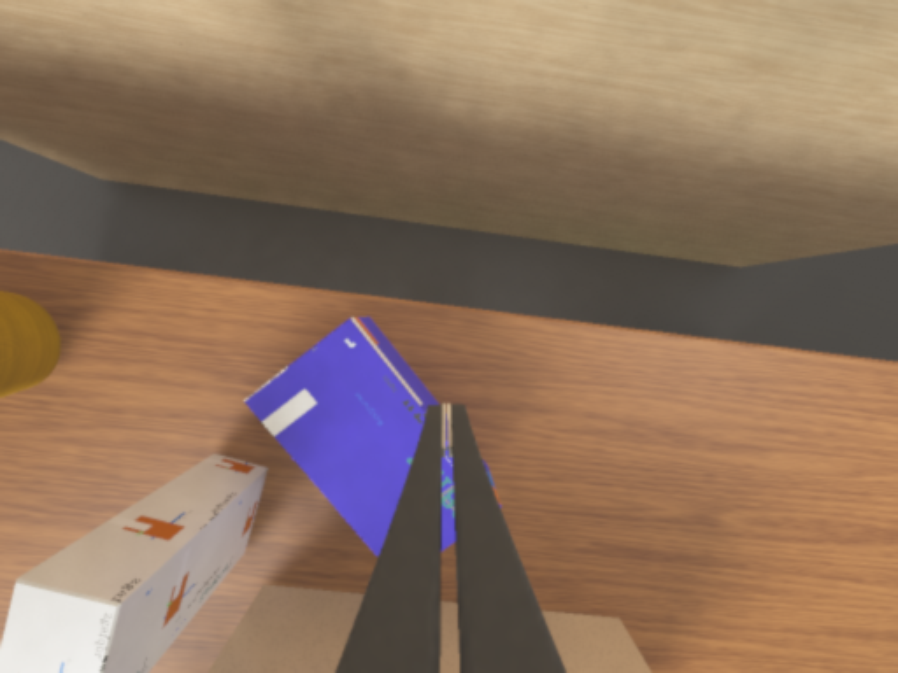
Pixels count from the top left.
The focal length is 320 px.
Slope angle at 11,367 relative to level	80 deg
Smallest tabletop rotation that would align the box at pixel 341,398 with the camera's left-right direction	52 deg
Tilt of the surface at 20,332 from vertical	10 deg
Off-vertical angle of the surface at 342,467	90 deg
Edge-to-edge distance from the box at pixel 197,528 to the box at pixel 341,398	48 mm
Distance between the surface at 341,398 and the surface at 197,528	91 mm
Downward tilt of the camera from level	85 deg
